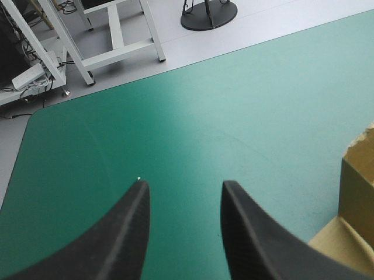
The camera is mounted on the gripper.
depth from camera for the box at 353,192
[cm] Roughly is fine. 29
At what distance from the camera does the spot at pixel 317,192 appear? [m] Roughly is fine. 0.38
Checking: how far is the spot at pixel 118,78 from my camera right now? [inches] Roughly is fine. 85
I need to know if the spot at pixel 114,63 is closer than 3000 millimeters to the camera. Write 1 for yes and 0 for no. 1
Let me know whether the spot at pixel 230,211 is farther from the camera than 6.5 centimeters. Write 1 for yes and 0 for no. 1
